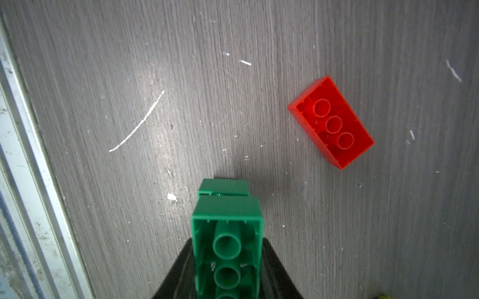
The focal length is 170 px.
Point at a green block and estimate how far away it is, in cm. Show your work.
Position in the image: (227, 218)
Edges: (192, 238), (262, 238)
Span in the image = 262 − 192 = 70 px
Actual span ≈ 3.1 cm
Depth = focal length × actual span ÷ span in the image = 170 × 3.1 ÷ 70 = 7.5 cm
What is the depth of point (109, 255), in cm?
18.9
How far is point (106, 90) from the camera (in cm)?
15.2
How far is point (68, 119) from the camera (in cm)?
15.8
